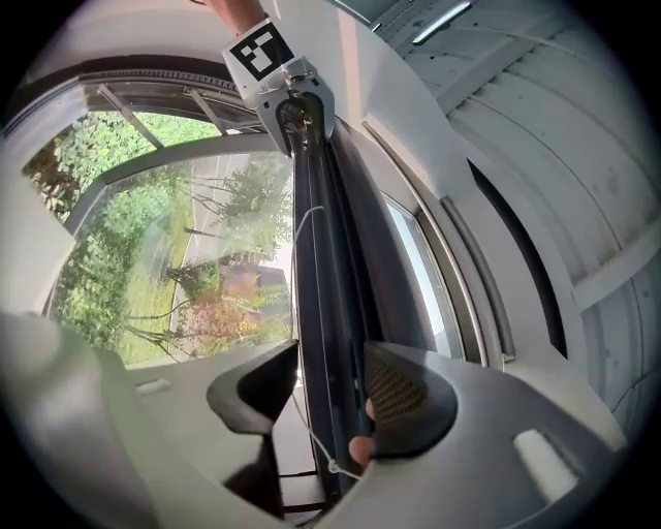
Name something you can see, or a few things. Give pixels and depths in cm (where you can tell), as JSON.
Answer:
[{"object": "thin cord", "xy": [332, 466]}, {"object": "bar", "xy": [322, 269], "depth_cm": 12.1}]

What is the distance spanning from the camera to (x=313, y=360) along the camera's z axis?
0.10 metres

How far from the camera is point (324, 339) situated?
0.10 metres

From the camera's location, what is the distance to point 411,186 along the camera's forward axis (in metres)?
0.22

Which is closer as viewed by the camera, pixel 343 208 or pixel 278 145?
pixel 343 208

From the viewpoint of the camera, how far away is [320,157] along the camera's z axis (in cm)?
17.1

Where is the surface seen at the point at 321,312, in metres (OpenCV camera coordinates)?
(-0.005, 0.035, 0.111)

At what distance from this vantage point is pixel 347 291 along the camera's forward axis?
0.372 ft

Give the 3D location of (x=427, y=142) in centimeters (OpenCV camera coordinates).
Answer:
(33.1, -41.5, 39.7)

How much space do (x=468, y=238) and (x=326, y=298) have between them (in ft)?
2.46

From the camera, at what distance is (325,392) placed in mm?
94

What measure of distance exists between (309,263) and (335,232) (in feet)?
0.11

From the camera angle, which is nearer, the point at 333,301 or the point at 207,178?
the point at 333,301

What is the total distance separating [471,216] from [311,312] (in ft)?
2.74

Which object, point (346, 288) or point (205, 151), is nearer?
point (346, 288)

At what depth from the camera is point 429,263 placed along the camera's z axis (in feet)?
2.20

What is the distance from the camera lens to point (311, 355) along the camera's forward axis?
102mm

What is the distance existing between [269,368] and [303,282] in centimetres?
6.6
